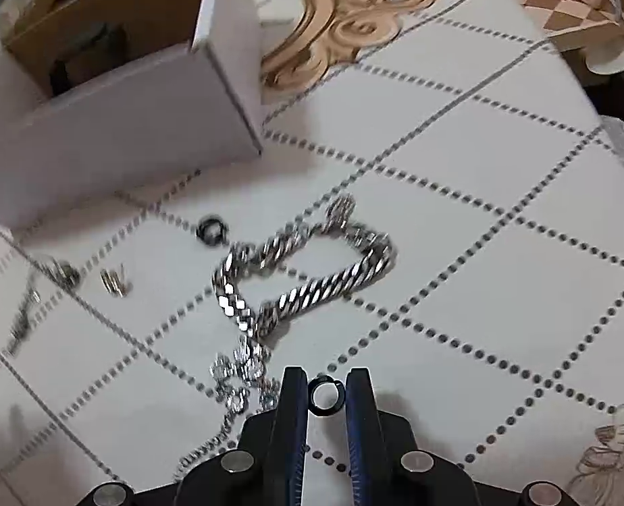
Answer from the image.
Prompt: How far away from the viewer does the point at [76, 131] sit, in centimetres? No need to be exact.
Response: Its depth is about 15 cm.

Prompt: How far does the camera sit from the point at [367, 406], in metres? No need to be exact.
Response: Maybe 0.10 m.

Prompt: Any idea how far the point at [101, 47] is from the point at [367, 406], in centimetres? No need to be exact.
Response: Straight line: 22 cm.

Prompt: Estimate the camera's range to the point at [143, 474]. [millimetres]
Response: Somewhere near 143 mm.

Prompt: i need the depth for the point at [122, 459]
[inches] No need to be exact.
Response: I'd estimate 6 in.

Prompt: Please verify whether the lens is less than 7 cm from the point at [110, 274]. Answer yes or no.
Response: No.

